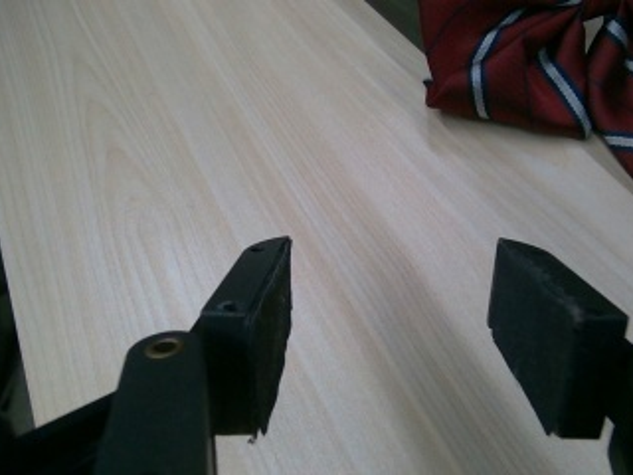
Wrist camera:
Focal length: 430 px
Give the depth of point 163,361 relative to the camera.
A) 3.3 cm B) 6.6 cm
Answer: B)
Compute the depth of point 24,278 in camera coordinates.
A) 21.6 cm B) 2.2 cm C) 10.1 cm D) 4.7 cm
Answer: A)
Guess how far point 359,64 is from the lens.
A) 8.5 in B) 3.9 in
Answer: A)
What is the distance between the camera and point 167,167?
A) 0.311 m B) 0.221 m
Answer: B)
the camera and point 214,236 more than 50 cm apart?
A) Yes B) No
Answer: B)
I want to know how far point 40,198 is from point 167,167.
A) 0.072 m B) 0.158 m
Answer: A)
